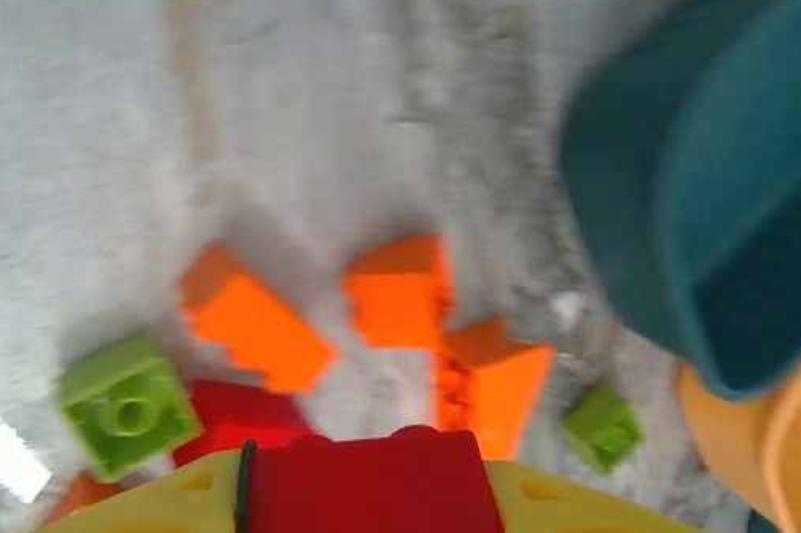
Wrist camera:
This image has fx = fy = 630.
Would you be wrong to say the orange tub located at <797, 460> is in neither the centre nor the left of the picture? no
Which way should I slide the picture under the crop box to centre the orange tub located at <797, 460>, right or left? left
